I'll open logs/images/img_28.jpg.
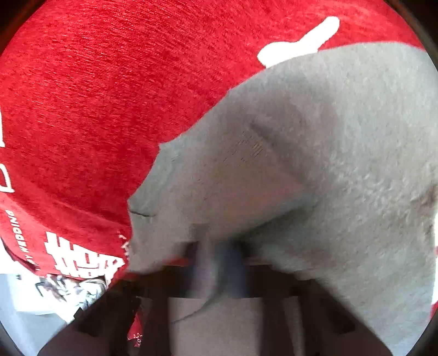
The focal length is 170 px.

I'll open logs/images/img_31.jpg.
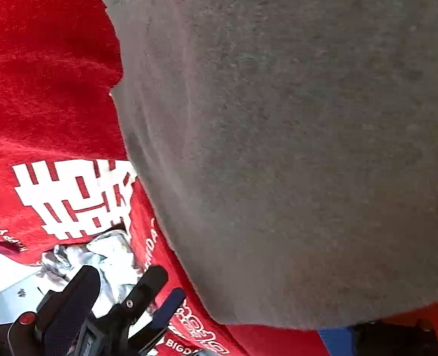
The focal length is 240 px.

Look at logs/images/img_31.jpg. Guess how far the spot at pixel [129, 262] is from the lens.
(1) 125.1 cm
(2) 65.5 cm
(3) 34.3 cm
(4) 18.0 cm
2
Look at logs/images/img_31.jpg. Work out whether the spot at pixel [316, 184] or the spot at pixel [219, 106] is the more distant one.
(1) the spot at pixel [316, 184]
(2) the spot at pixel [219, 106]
2
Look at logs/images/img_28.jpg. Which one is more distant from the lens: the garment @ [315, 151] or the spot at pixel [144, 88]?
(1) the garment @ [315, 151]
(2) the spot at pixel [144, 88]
2
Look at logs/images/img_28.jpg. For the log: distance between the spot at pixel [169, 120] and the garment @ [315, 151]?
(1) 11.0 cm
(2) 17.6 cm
2
